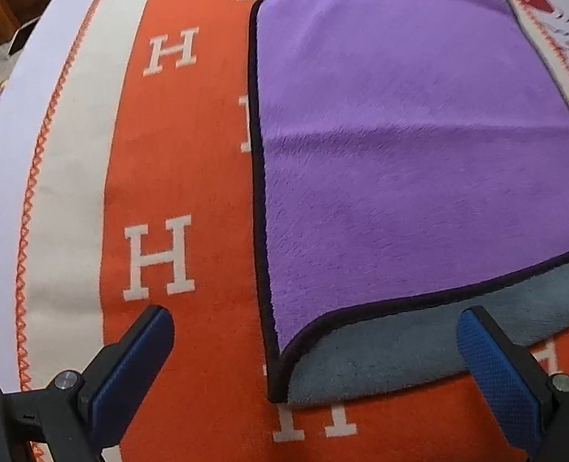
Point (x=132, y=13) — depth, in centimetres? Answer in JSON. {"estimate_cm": 26.8}
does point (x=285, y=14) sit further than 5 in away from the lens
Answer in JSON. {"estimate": true}
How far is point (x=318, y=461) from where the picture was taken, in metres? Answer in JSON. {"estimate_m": 0.157}
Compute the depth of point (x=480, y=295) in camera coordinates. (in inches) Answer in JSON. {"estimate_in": 6.8}
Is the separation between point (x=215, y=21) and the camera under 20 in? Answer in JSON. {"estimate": true}
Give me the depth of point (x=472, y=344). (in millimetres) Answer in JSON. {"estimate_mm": 95}
